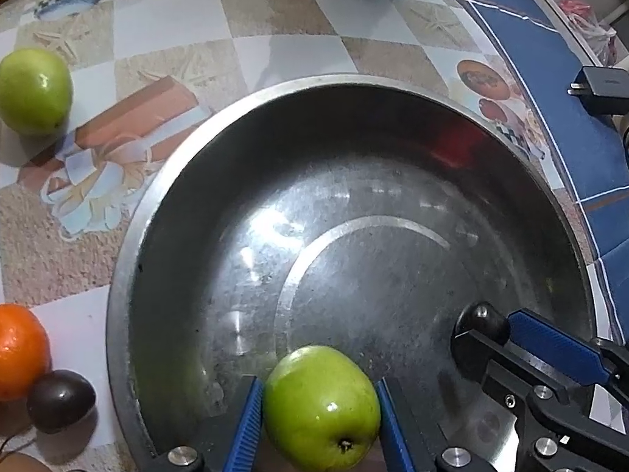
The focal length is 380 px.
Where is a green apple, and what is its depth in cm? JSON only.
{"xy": [321, 410], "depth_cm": 9.6}
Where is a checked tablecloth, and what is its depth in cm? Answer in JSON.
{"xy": [246, 11], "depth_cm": 18.1}
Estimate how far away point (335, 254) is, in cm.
16.8
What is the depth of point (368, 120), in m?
0.167
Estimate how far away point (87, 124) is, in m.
0.144
